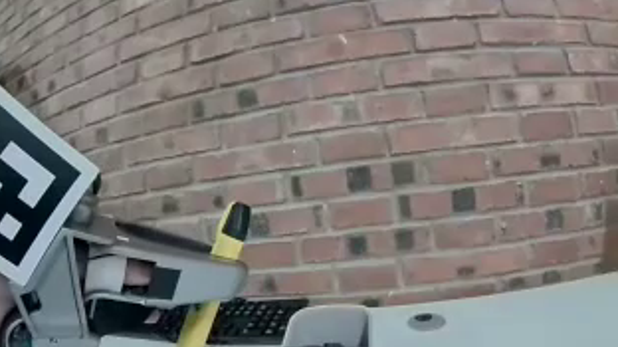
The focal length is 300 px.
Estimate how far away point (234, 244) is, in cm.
21.5
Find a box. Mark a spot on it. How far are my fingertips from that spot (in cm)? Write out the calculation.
Where the fingertips would meet: pixel (307, 338), depth ≈ 10.7 cm
Box: pixel (325, 326), depth ≈ 32.7 cm
Ahead = object depth - fingertip depth = 32.7 - 10.7 = 22.0 cm
Right of the fingertips ≈ 0.7 cm
Down from the fingertips ≈ 9.3 cm
Distance = √(ahead² + right² + down²) = √(22.0² + 0.7² + 9.3²) = 23.9 cm
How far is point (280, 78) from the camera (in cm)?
51.0
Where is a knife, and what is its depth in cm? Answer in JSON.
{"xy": [199, 334], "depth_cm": 20.3}
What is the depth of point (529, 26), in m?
0.44
